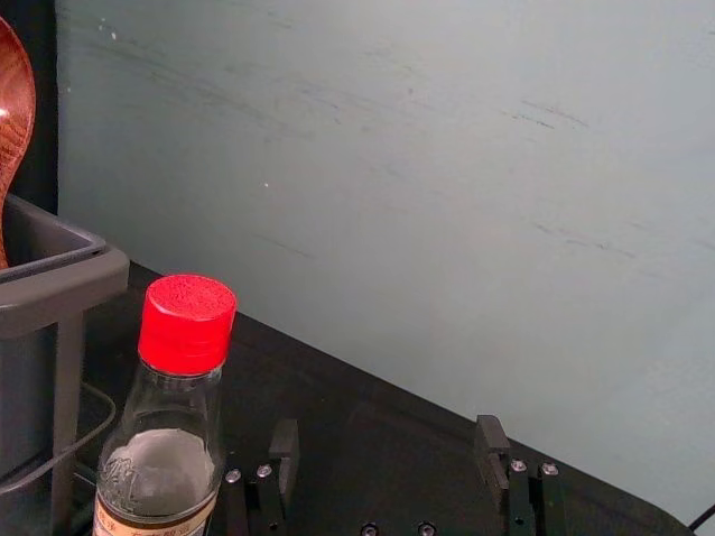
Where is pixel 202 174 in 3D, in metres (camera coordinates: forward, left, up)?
(0.752, 0.265, 0.160)

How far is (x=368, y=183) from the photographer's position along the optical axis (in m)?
0.67

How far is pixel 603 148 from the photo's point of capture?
564mm

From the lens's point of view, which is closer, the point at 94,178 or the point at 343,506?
the point at 343,506

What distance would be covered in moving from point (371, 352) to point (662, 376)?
1.464 ft

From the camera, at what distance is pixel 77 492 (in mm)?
227

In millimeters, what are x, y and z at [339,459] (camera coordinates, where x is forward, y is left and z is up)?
(325, 14, -142)

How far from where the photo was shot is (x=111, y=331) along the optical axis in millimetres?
379

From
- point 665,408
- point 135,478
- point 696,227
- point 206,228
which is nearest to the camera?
point 135,478

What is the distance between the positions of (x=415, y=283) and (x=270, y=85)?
37.6 cm

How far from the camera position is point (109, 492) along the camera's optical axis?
0.16m

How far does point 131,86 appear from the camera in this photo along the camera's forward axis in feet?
2.40

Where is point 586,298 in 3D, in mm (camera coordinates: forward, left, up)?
(637, -332, -45)

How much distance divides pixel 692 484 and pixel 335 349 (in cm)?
61.0

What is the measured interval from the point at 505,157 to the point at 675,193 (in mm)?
214

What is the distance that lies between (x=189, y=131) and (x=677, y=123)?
0.70m

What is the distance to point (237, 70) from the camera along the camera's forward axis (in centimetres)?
66.9

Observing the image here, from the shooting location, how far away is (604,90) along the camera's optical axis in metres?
0.54

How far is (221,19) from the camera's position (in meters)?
0.65

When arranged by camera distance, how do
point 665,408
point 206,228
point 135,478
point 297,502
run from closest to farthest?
point 135,478, point 297,502, point 665,408, point 206,228

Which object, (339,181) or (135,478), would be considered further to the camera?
(339,181)

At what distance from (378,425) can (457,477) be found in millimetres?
73
